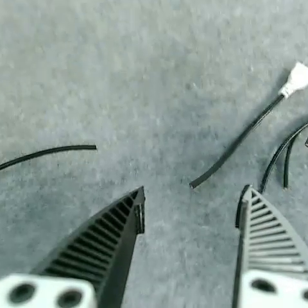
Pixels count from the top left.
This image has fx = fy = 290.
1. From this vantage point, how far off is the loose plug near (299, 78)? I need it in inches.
10.6 inches
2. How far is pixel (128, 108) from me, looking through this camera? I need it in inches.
11.9 inches
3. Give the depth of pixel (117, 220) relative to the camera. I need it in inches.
4.3 inches
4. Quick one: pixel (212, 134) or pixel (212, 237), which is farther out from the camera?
pixel (212, 134)
